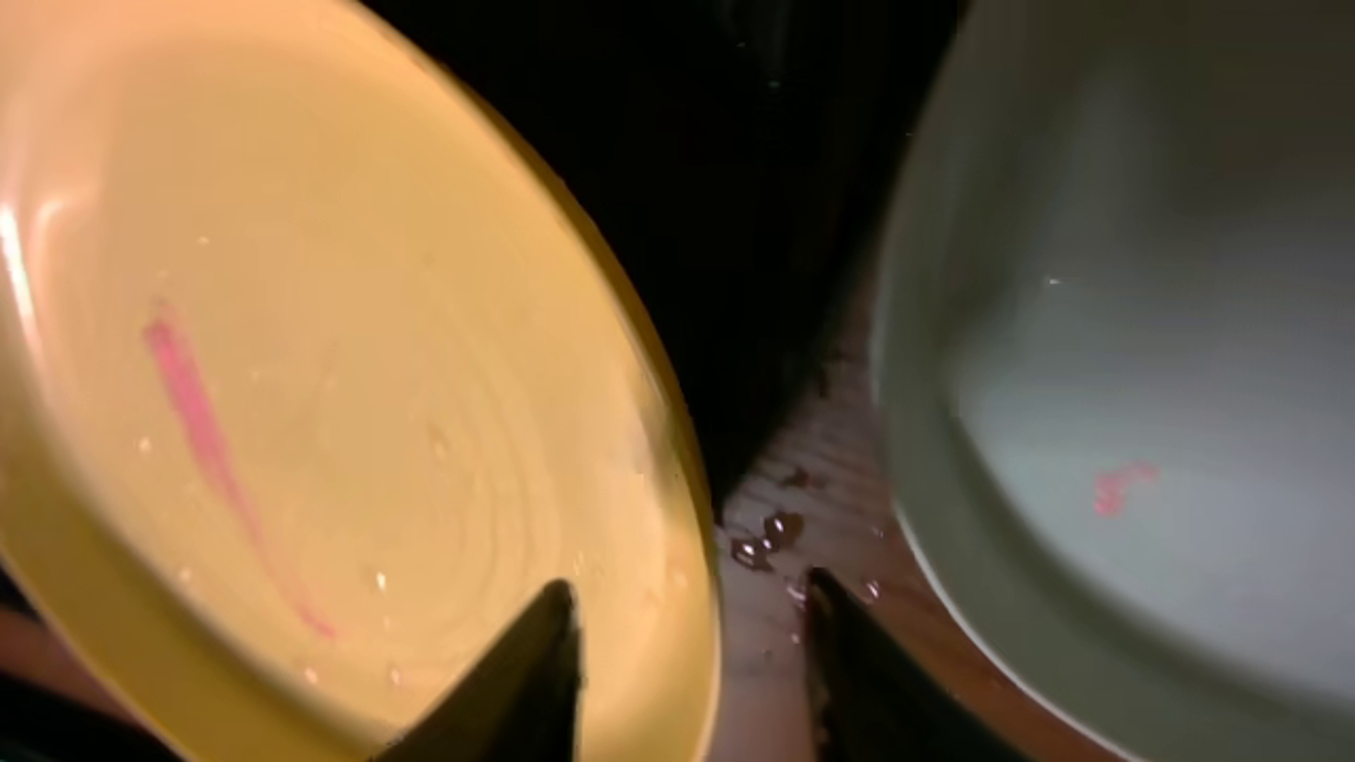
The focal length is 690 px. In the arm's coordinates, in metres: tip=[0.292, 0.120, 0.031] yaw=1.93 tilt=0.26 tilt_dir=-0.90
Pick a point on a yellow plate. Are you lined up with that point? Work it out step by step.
Yellow plate: at (318, 382)
Going straight down, the gripper lands at: (725, 458)
Gap right in the picture ≈ -0.086 m
Gap up in the picture ≈ 0.007 m
Picture right, in the arm's axes = (cos(yaw), sin(yaw)) = (cos(1.93), sin(1.93)) = (-0.352, 0.936)
Picture up, in the arm's axes = (-sin(yaw), cos(yaw)) = (-0.936, -0.352)
Move = gap right × picture right + gap up × picture up = -0.086 × (-0.352, 0.936) + 0.007 × (-0.936, -0.352) = (0.024, -0.083) m
Goal = tip + move = (0.292, 0.120) + (0.024, -0.083) = (0.316, 0.037) m
Length of the move = √(0.024² + (-0.083)²) = 0.086 m
Lined up (within 0.02 m)? 0.086 ≥ 0.02, so no
